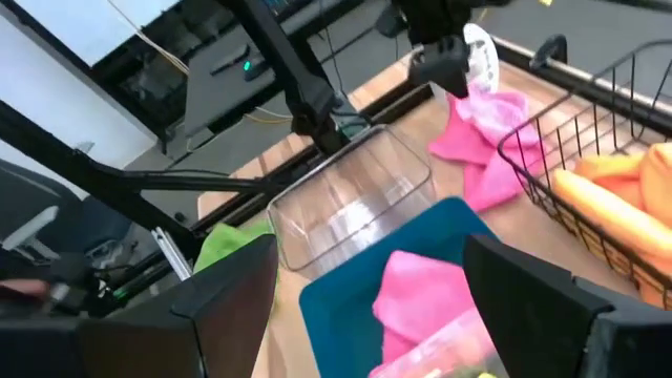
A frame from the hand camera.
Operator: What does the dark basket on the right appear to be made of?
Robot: Metal wire
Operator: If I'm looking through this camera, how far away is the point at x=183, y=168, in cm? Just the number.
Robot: 301.5
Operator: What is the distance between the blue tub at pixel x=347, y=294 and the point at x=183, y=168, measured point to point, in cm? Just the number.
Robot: 291.1
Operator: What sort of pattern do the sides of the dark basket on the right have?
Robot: The sides have an open grid pattern with gaps you can see through.
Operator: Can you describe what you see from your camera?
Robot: My dark gripper fingers are over a wooden-looking tabletop with a blue bin holding a pink cloth, a clear container, a wire basket of orange and yellow items, and other pink and green cloths, with another robot gripper at the top and office furniture in the background.
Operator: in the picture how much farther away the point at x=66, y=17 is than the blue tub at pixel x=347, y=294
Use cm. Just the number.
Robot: 213.9
